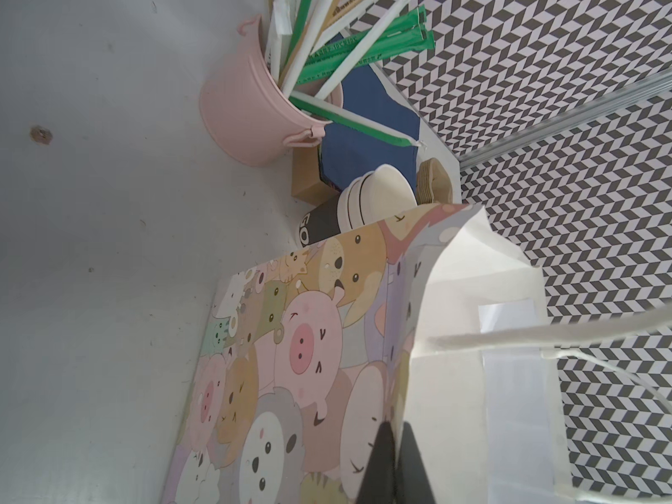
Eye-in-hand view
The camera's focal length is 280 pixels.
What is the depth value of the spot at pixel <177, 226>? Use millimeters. 298 millimeters
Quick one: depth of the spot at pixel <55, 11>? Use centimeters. 27.4 centimeters
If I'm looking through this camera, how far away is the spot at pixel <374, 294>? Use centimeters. 12.5 centimeters
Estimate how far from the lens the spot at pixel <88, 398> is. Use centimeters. 23.6 centimeters
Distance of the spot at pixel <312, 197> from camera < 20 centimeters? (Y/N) N
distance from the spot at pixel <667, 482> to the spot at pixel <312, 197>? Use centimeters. 93.4 centimeters
